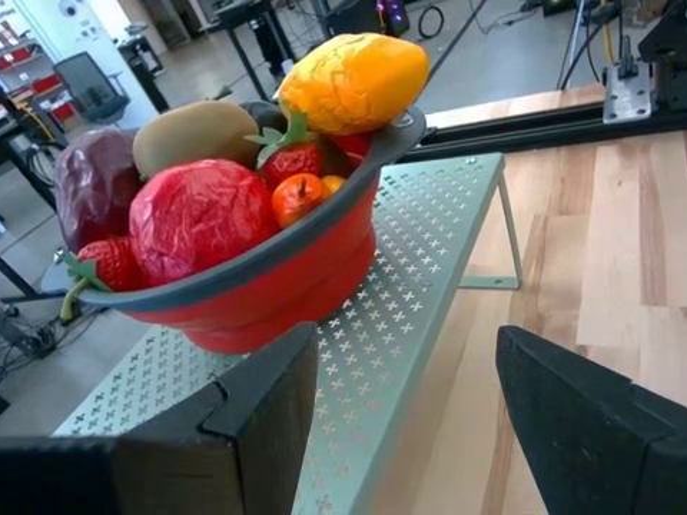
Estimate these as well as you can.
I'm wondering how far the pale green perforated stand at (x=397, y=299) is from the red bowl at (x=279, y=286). 7.2 centimetres
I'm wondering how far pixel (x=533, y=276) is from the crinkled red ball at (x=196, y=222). 32.1 centimetres
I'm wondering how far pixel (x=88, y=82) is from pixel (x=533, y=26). 412.8 centimetres
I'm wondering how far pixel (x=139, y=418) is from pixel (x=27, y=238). 437.0 centimetres
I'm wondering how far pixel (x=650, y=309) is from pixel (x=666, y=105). 29.7 centimetres
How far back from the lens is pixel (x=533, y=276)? 42.2 centimetres
